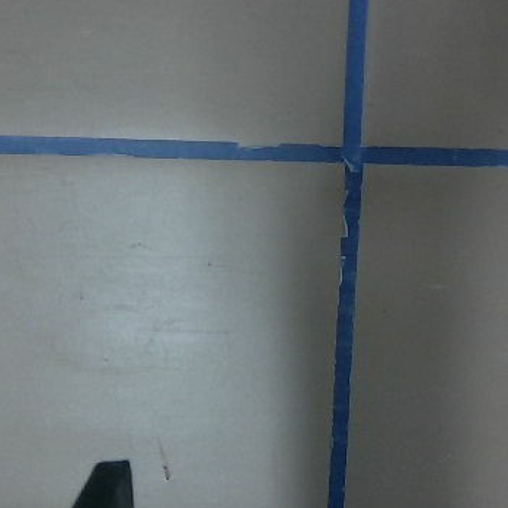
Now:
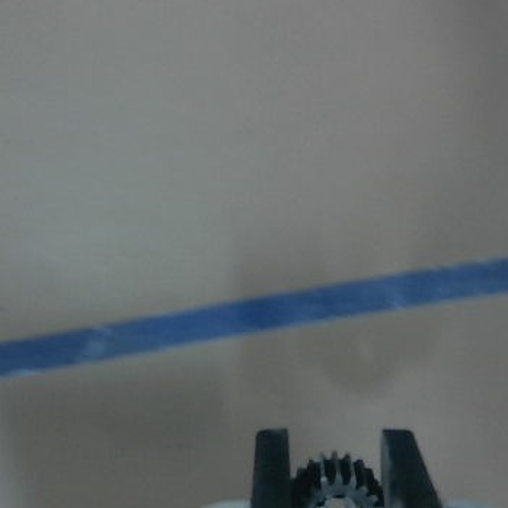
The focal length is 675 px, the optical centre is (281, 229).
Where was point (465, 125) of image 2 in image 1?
out of view
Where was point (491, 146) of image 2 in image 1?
out of view
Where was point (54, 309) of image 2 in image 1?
out of view
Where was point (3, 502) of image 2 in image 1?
[469, 233]
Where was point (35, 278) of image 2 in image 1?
out of view
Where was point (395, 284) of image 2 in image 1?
out of view
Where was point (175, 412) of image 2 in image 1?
out of view
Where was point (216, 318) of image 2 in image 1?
out of view
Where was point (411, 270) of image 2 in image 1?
out of view
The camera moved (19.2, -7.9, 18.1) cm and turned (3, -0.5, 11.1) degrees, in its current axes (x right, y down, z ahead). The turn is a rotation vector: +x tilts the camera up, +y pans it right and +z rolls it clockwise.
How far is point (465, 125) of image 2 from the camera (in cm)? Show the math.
Match in image 1: out of view, so can't triangulate
Estimated depth ~ 18.4 cm
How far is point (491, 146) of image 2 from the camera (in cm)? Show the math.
Match in image 1: out of view, so can't triangulate
Estimated depth ~ 18.5 cm
